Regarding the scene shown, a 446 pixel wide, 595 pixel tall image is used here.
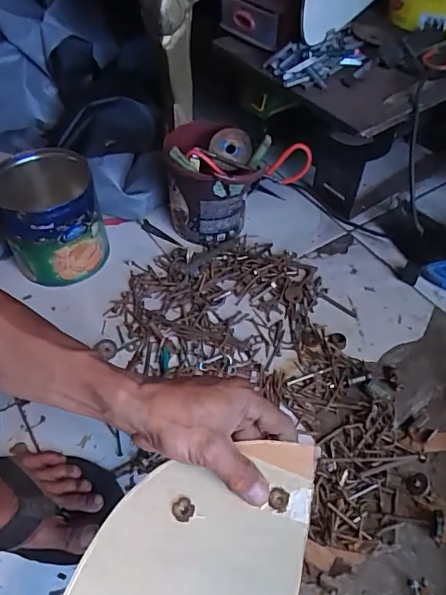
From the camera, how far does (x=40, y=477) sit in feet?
1.760

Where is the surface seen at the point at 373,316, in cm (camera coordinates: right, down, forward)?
(23.0, 2.9, 73.4)

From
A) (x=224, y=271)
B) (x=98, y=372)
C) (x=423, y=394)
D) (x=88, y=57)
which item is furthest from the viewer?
(x=88, y=57)

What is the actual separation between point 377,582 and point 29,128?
2.936 ft

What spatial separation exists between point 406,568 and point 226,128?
634mm

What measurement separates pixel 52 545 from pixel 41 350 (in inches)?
10.35

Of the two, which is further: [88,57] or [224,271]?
[88,57]

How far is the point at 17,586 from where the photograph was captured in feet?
1.641

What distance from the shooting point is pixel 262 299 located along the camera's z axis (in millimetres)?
734

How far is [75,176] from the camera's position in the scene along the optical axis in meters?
0.735

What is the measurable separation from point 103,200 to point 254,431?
1.856 ft

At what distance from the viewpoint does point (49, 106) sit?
881 mm

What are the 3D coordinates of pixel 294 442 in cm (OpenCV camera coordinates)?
(5.7, 11.5, 37.9)

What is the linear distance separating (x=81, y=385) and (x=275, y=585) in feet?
0.644

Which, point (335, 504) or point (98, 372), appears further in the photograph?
point (335, 504)

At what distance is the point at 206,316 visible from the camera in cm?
71.0

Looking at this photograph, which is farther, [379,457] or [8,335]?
[379,457]

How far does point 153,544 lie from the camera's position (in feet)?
1.174

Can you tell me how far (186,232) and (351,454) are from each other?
428 mm

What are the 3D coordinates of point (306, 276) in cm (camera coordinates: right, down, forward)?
(13.3, -3.3, 76.3)

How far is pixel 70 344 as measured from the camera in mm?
374

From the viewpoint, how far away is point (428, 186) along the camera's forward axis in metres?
0.935

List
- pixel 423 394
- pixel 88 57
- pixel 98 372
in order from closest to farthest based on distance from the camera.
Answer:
1. pixel 98 372
2. pixel 423 394
3. pixel 88 57
